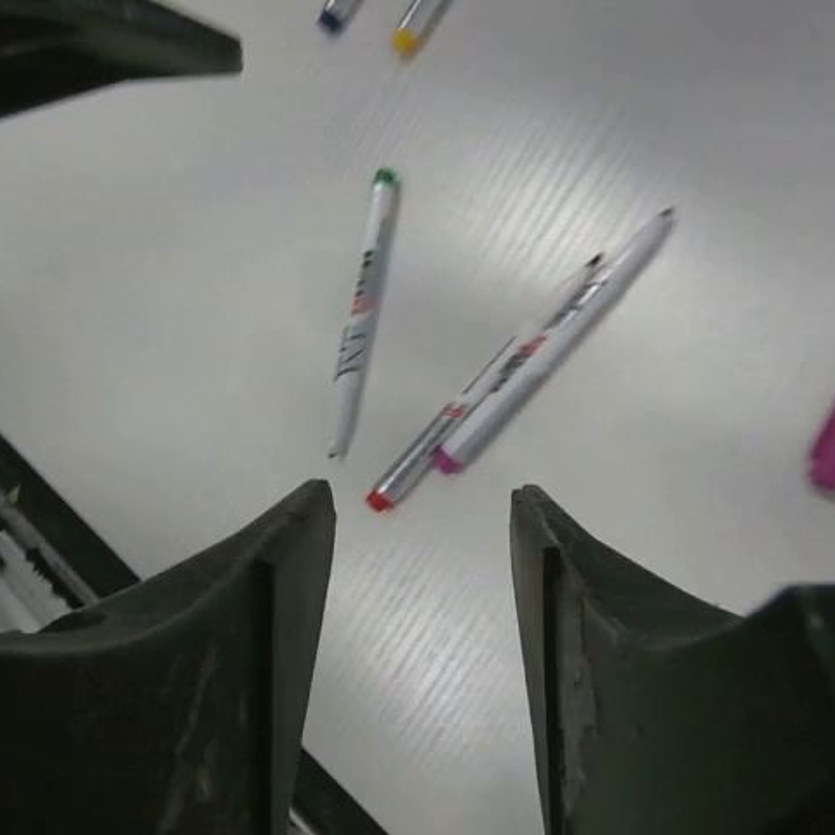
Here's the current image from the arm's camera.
From the camera's perspective, does the hand sit right or left of the yellow cap at [406, 42]?
a: right
b: left
Answer:
a: right
After a forward step of 30 cm, would the gripper's fingertips sit short of the yellow cap at [406, 42]?
a: No
b: Yes
Answer:
a: No
